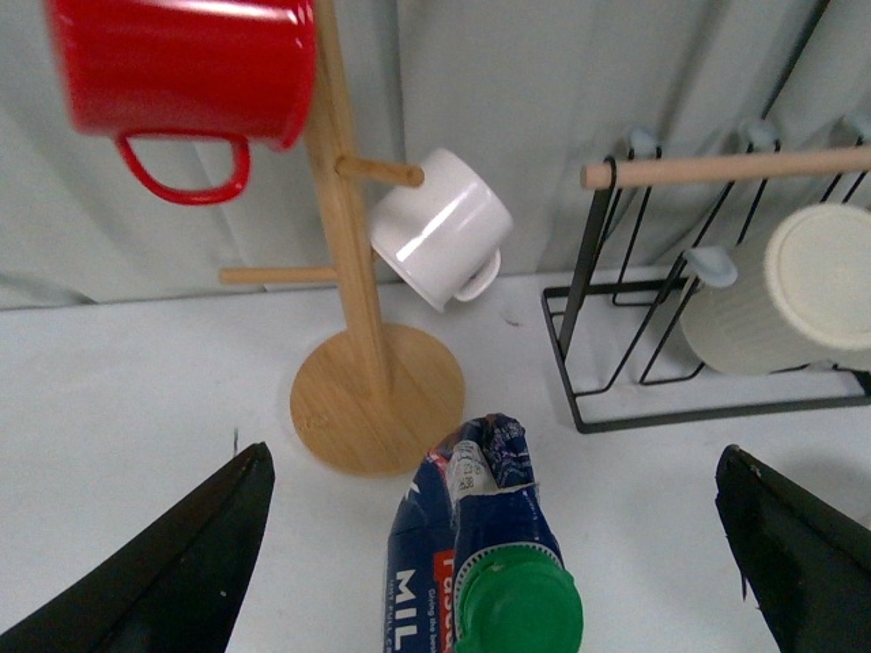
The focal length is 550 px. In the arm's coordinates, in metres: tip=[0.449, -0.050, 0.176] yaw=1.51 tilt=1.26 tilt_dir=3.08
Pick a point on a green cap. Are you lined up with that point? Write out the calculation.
Green cap: at (517, 612)
Spot straight below the gripper: (468, 545)
Error right in the picture ≈ 0.011 m
Error up in the picture ≈ -0.015 m
Picture right, in the arm's axes = (cos(yaw), sin(yaw)) = (cos(1.51), sin(1.51)) = (0.061, 0.998)
Picture up, in the arm's axes = (-sin(yaw), cos(yaw)) = (-0.998, 0.061)
Move = error right * picture right + error up * picture up = 0.011 * (0.061, 0.998) + (-0.015) * (-0.998, 0.061) = (0.016, 0.010) m
Target = tip + move = (0.449, -0.050) + (0.016, 0.010) = (0.465, -0.040) m
Length of the move = sqrt(0.016^2 + 0.010^2) = 0.019 m
Lined up (within 0.02 m)? 0.019 < 0.02, so yes
